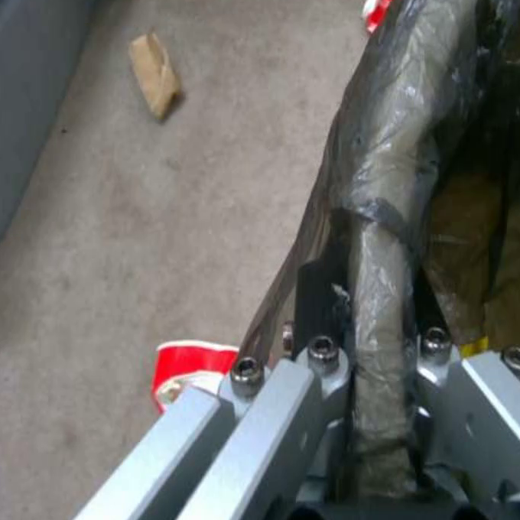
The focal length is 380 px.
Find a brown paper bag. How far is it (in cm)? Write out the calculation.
Pixel: (158, 81)
Endpoints: (138, 83), (172, 68)
Apparent size = √((172 − 138)² + (83 − 68)²) = 37 px
True size ≈ 8.0 cm
Depth = focal length × true size ÷ apparent size = 380 × 8.0 ÷ 37 = 82.2 cm
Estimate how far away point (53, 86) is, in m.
0.78
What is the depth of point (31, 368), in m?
0.53
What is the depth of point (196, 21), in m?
0.96
